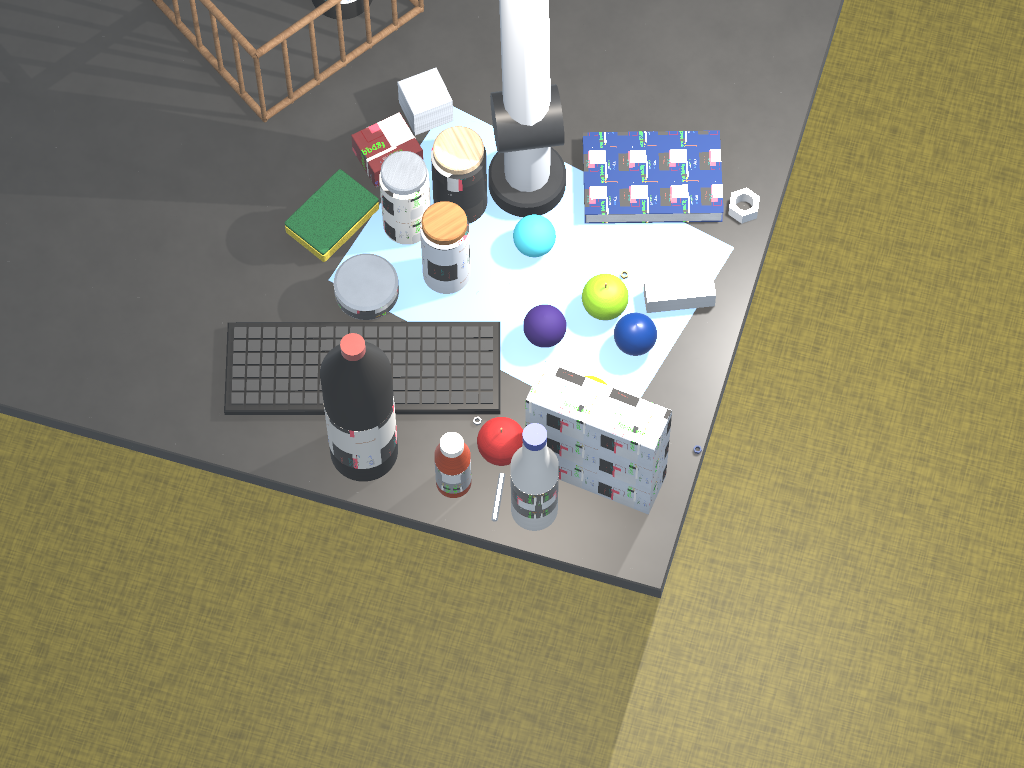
> how far away is the bottle at (534, 481) from the camera in this shot
Measure in metres. Tell me briefly.
The camera is 4.03 m from the bottle at (534, 481).
> what is distance of the cube at (425, 101) to the camera
Measure in metres. Tell me briefly.
I'd say 4.37 m.
> Please compare point (847, 434) and the block at (679, 293) and say which is nearer to the camera. Tell me briefly.
The block at (679, 293), I think.
